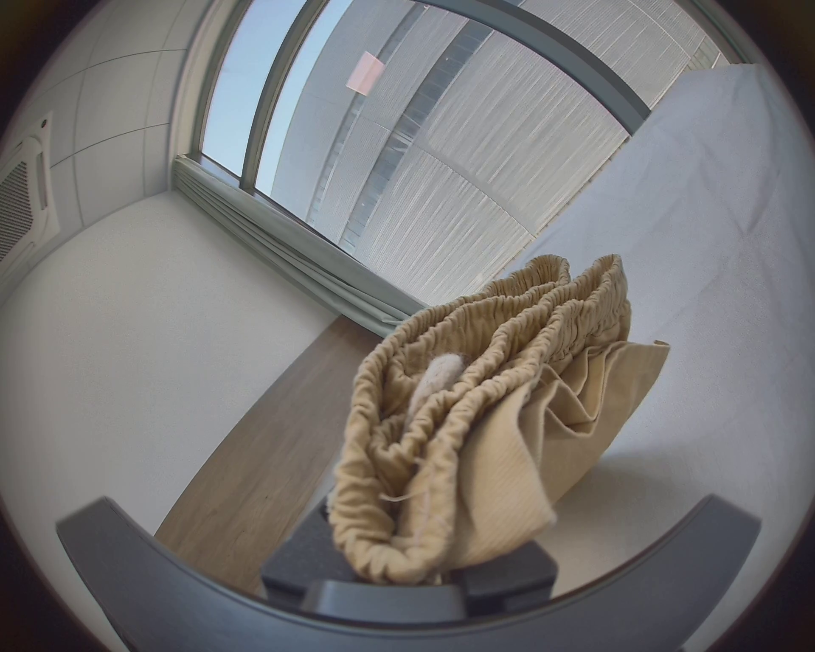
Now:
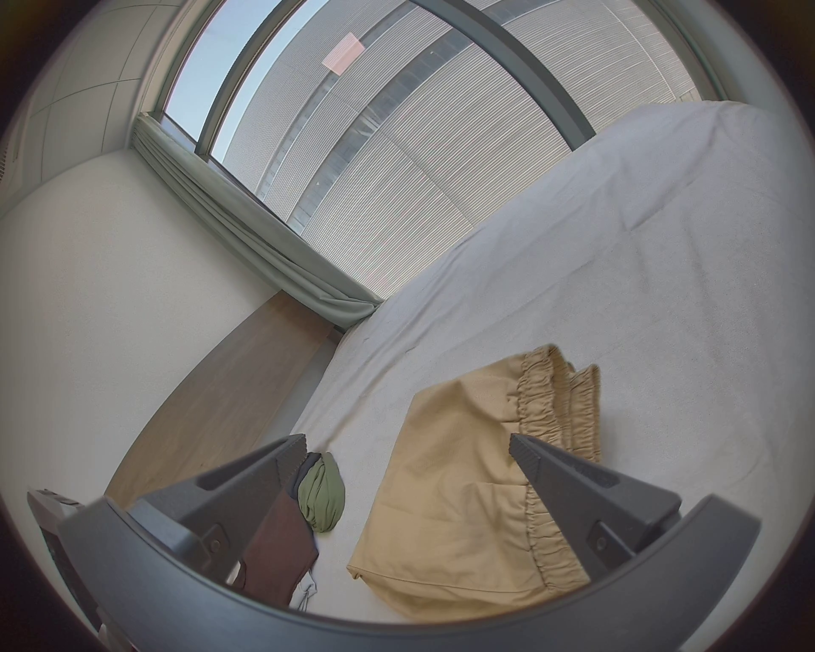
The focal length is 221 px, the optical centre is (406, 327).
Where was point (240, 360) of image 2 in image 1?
[304, 389]
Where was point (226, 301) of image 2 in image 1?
[287, 329]
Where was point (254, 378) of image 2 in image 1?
[319, 408]
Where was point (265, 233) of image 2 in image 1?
[319, 259]
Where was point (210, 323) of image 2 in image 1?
[272, 353]
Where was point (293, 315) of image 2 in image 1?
[355, 340]
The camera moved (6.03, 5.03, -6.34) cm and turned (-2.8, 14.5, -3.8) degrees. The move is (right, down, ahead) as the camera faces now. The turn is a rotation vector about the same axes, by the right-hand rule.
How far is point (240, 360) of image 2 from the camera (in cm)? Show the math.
Match in image 1: (304, 389)
Lens distortion: too large to triangulate
Estimated depth ≈ 83.5 cm
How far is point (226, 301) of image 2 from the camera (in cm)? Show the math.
Match in image 1: (287, 329)
Lens distortion: too large to triangulate
Estimated depth ≈ 95.6 cm
